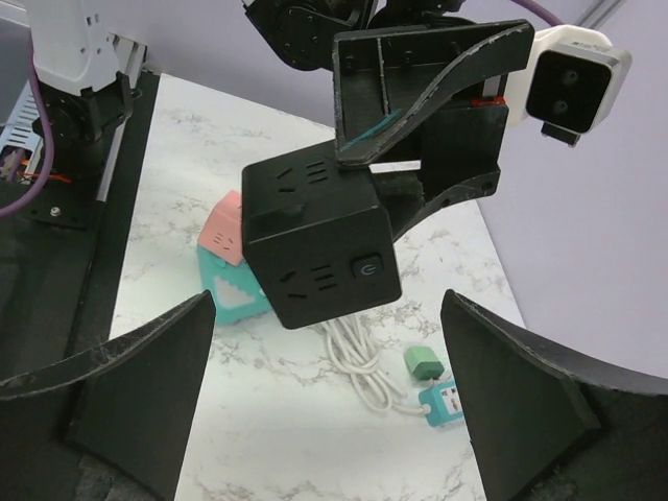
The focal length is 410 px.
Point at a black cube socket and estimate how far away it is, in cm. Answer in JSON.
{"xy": [316, 232], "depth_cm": 15.4}
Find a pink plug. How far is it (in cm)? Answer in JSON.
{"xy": [221, 232], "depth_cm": 48.7}
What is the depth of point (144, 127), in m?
0.623
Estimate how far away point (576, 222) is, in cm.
72.8
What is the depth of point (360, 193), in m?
0.159
